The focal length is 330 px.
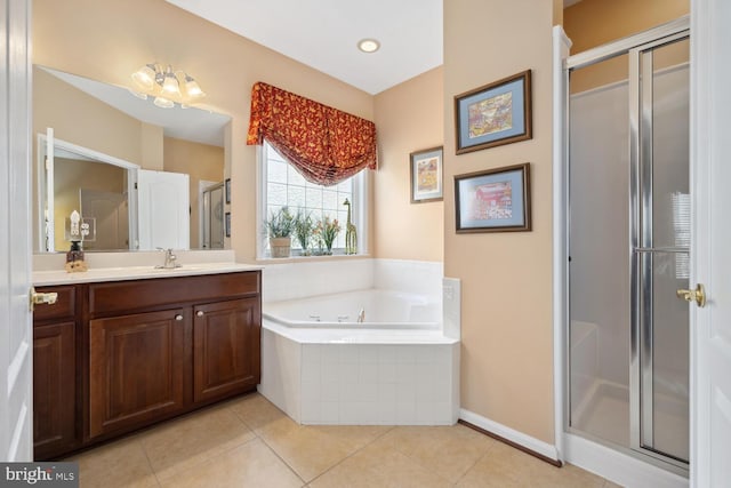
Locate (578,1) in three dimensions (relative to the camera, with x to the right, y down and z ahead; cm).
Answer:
(136, -155, 211)

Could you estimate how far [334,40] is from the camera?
2643 millimetres

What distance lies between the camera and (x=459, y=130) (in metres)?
1.96

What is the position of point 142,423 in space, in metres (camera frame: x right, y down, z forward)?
(-1.21, 0.97, 1.78)

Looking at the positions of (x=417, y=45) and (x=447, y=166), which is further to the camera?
(x=417, y=45)

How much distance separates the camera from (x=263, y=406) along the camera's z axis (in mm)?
2145

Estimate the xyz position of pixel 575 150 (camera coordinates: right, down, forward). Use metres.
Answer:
(1.04, -0.47, 1.64)

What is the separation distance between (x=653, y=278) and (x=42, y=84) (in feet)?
10.8

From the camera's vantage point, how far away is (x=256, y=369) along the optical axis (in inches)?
87.5

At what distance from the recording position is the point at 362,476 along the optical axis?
153 cm

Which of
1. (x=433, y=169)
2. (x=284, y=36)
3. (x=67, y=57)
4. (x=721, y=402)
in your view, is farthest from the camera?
(x=433, y=169)

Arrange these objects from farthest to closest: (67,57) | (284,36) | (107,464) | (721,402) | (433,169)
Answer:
(433,169) → (284,36) → (67,57) → (107,464) → (721,402)

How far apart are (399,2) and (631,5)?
139 cm

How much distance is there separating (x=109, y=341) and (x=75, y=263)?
0.55 meters

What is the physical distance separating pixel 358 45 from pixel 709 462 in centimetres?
303

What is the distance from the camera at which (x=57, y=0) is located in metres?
1.91

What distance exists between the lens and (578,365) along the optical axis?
1642 mm

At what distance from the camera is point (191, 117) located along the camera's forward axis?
2404 millimetres

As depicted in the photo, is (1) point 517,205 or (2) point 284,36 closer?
(1) point 517,205

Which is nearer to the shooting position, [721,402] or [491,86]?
[721,402]

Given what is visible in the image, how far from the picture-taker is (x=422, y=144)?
10.4ft

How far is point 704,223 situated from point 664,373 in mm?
888

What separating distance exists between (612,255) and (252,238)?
2404mm
